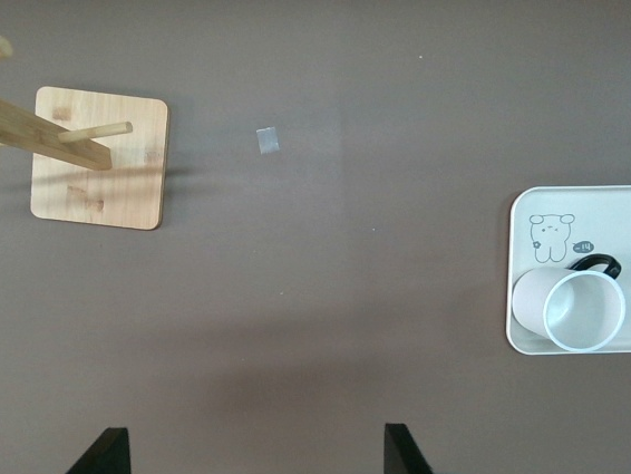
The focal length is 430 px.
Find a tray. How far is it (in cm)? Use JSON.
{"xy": [596, 218], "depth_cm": 55.8}
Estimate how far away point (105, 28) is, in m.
0.52
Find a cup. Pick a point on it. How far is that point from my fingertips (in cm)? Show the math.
Where the fingertips would meet: pixel (259, 435), depth ≈ 16.4 cm
Cup: pixel (571, 306), depth ≈ 57.1 cm
Forward = object depth − fingertip depth = 57.1 − 16.4 = 40.7 cm
Right of the fingertips ≈ 39.0 cm
Down from the fingertips ≈ -1.7 cm
Total distance = √(forward² + right² + down²) = √(40.7² + 39.0² + (-1.7)²) = 56.4 cm
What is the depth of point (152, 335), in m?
0.56
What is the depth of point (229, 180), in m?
0.55
